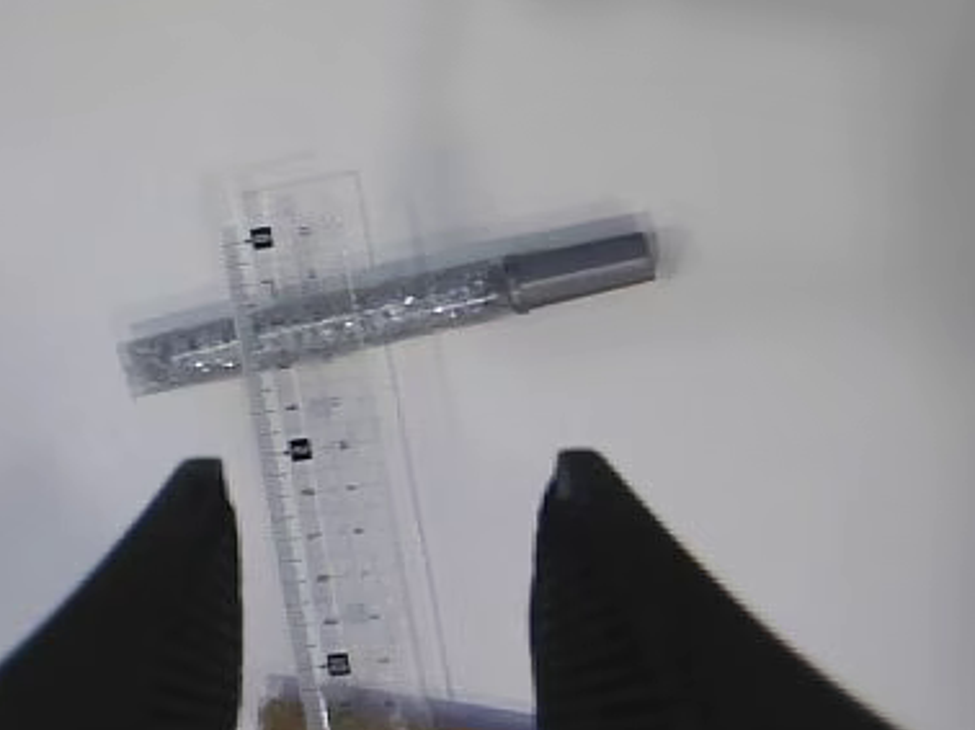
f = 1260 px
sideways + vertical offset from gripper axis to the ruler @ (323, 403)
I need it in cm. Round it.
left by 1 centimetre and down by 9 centimetres
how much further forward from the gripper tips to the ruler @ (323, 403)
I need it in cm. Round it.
~16 centimetres
